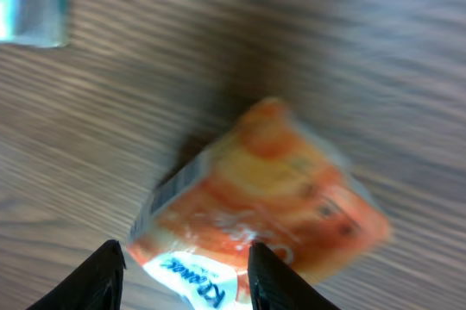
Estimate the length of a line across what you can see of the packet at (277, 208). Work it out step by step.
Physical size: about 7.5 cm
Endpoints: (179, 293), (339, 155)
Apparent size = sqrt((339 - 179)^2 + (293 - 155)^2) = 211 px
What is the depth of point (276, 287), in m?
0.069
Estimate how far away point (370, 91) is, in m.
0.090
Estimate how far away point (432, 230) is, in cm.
9.8
